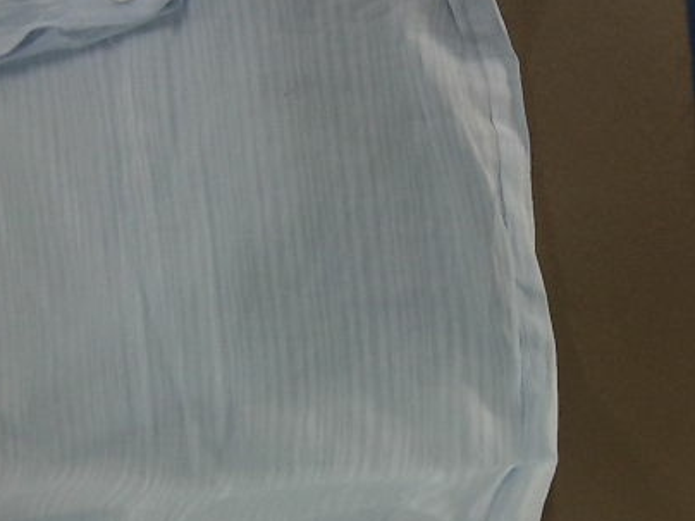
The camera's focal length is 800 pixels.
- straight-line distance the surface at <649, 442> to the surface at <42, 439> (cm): 24
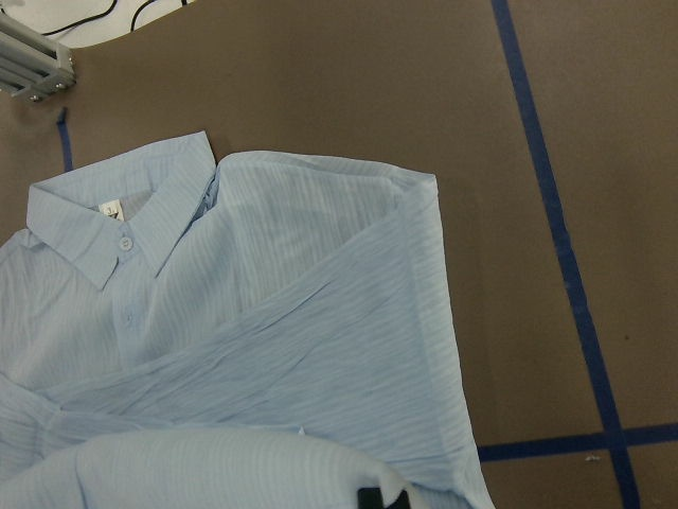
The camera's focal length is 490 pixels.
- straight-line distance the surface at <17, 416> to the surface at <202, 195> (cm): 27
